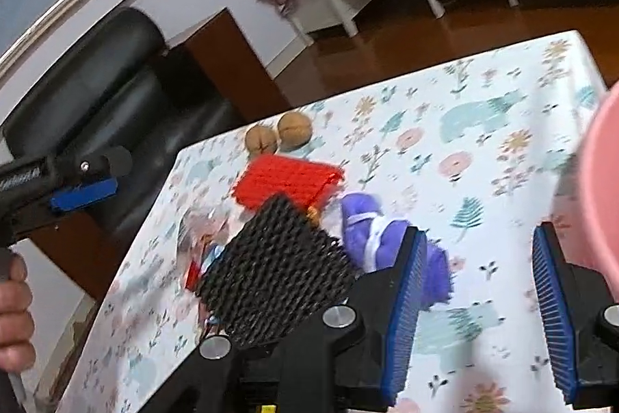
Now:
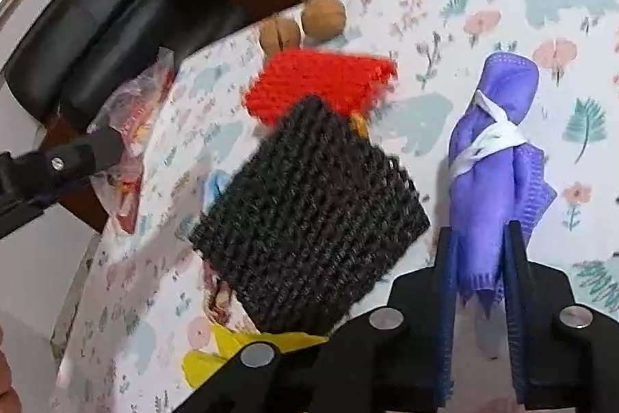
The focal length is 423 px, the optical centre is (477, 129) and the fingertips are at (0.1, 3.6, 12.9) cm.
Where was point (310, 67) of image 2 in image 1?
[282, 169]
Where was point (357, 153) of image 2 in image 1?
[310, 234]
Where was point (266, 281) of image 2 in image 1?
[246, 319]
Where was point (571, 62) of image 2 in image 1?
[466, 169]
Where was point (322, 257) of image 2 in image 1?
[284, 303]
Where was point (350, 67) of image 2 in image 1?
[311, 171]
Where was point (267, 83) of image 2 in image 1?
[249, 179]
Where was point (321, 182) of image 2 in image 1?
[285, 253]
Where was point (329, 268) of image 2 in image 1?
[289, 311]
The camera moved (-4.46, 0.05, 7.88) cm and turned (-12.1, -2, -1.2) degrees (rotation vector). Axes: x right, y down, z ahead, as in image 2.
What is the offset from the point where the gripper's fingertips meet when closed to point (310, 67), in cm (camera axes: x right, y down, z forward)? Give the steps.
In image 1: (282, 169)
Lens distortion: too large to triangulate
Estimated depth ≈ 23.6 cm
Right of the camera ≈ -10.0 cm
Down from the camera ≈ -3.7 cm
Offset = (right, down, depth) − fingertips = (-10.0, -3.7, 23.6) − (0.1, 3.6, 12.9) = (-10.1, -7.3, 10.7) cm
Would the fingertips close on that exact spot? no
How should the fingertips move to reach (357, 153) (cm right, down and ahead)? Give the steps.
In image 1: (310, 234)
Lens distortion: too large to triangulate
Estimated depth ≈ 17.7 cm
Right of the camera ≈ -5.2 cm
Down from the camera ≈ 1.0 cm
Offset = (right, down, depth) − fingertips = (-5.2, 1.0, 17.7) − (0.1, 3.6, 12.9) = (-5.3, -2.6, 4.8) cm
Would the fingertips close on that exact spot? no
